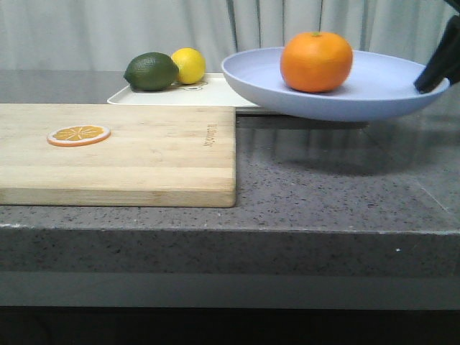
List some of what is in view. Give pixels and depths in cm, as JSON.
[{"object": "green lime", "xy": [152, 71], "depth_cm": 58.5}, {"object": "yellow lemon", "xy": [191, 64], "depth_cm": 64.0}]
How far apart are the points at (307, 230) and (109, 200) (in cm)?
14.5
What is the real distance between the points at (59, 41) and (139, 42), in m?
0.180
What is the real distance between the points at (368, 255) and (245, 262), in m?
0.086
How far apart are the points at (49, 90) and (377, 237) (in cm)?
84.5
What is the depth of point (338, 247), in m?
0.247
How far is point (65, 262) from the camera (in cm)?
25.5
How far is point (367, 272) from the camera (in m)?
0.254
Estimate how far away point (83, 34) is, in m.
0.812
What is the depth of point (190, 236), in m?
0.245
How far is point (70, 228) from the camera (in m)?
0.245
